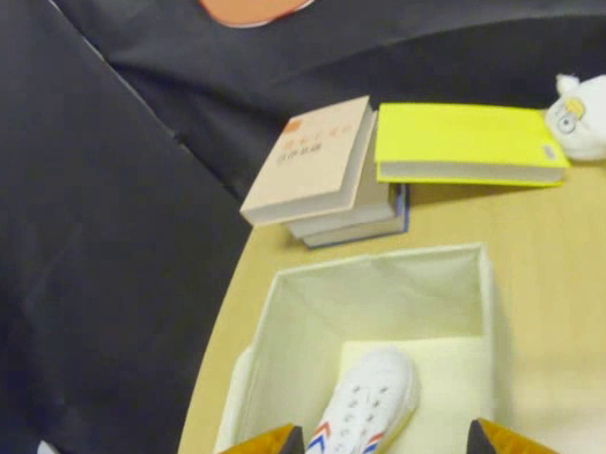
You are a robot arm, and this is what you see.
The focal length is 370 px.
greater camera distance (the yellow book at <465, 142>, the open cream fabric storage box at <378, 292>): yellow book
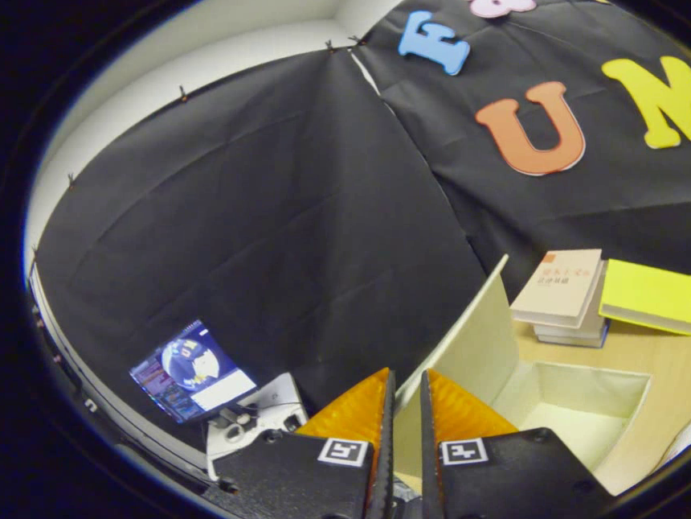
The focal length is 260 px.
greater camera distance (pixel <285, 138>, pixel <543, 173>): pixel <285, 138>
